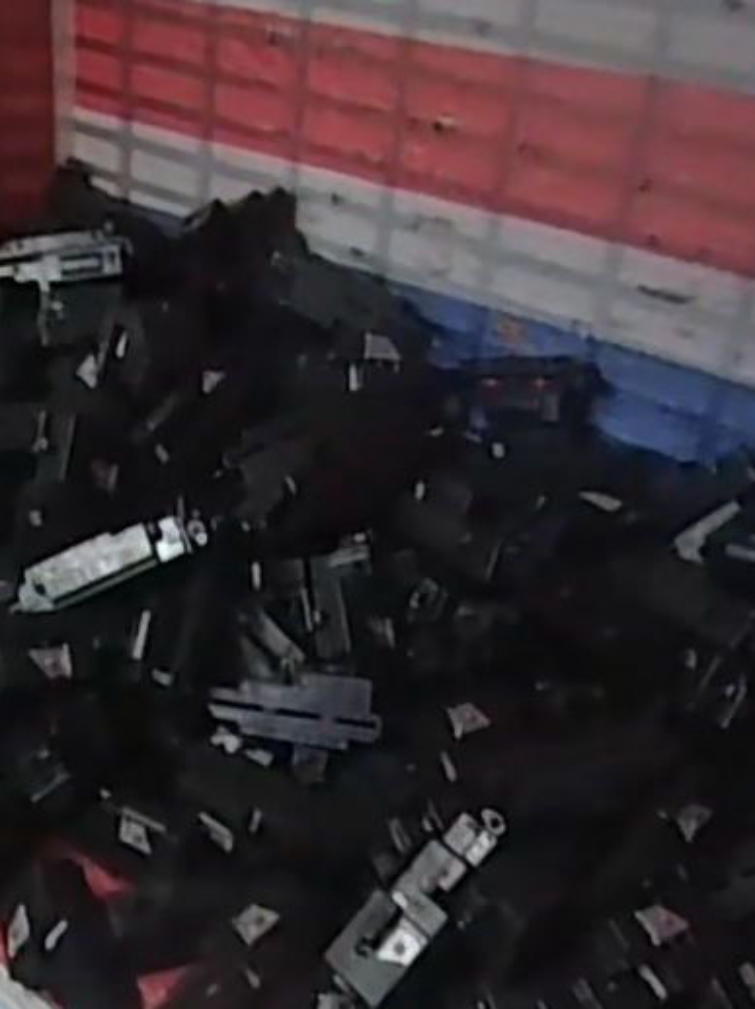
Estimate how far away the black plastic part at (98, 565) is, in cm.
60.9
